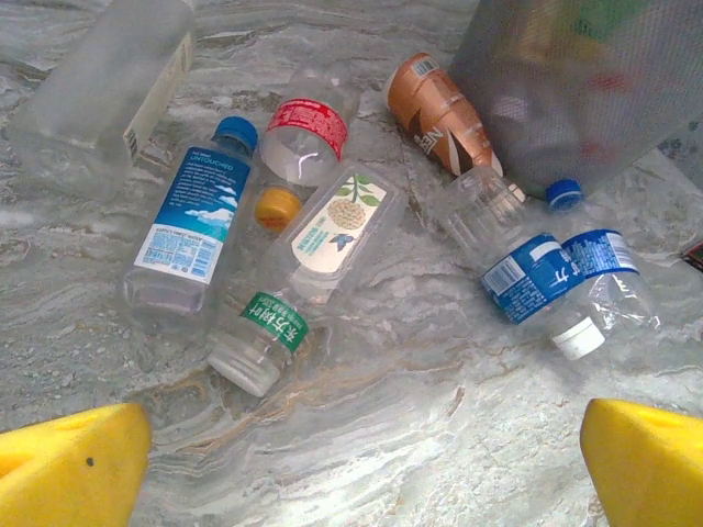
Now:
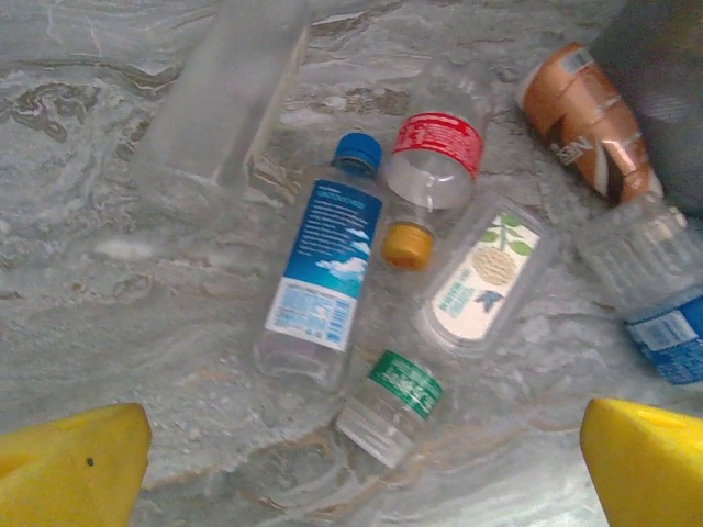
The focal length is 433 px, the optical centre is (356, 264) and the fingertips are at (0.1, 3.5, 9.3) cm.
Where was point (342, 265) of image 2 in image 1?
[209, 213]
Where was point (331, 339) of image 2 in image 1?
[196, 273]
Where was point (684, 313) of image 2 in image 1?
[514, 257]
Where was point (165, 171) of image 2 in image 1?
[43, 137]
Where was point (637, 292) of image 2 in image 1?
[481, 246]
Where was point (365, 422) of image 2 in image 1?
[233, 350]
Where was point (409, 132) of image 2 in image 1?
[278, 114]
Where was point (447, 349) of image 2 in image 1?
[306, 283]
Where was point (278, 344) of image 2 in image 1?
[145, 279]
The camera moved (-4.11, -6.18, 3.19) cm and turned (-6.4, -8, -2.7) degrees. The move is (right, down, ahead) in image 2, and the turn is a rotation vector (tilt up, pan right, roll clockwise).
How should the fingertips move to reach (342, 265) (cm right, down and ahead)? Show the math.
Same point in image 1: (209, 213)
Lens distortion: small
Without the rotation = (209, 213) rotated by (6.4, 8, 2.7) degrees = (275, 160)
Disparity in y = 160 - 265 = -105 px
Pixels from centre = 160 - 264 = -104 px
Depth = (focal length · move down - pixels from centre · move ahead) / disparity = (433 · (-6.18) - (-104) · 3.19) / (-105) = (-2675.94 - (-331.76)) / (-105) = -2344.18 / (-105) = 22.3 cm
Right of the camera = (x - centre x) · depth / focal length = (342 - 356) · 22.3 / 433 = -0.7 cm
Down from the camera = (y - centre y) · depth / focal length = (265 - 264) · 22.3 / 433 = 0.1 cm
Offset = (right, down, depth) - fingertips = (-0.7, 0.1, 22.3) - (0.1, 3.5, 9.3) = (-0.8, -3.4, 13.0) cm
Would closing now pinch that exact spot? no
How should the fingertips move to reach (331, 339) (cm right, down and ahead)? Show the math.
Same point in image 1: (196, 273)
Lens distortion: small
Without the rotation = (196, 273) rotated by (6.4, 8, 2.7) degrees = (262, 219)
Disparity in y = 219 - 339 = -120 px
Pixels from centre = 219 - 264 = -45 px
Depth = (focal length · move down - pixels from centre · move ahead) / disparity = (433 · (-6.18) - (-45) · 3.19) / (-120) = (-2675.94 - (-143.55)) / (-120) = -2532.39 / (-120) = 21.1 cm
Right of the camera = (x - centre x) · depth / focal length = (331 - 356) · 21.1 / 433 = -1.2 cm
Down from the camera = (y - centre y) · depth / focal length = (339 - 264) · 21.1 / 433 = 3.7 cm
Offset = (right, down, depth) - fingertips = (-1.2, 3.7, 21.1) - (0.1, 3.5, 9.3) = (-1.3, 0.2, 11.8) cm
Would closing now pinch that exact spot? no
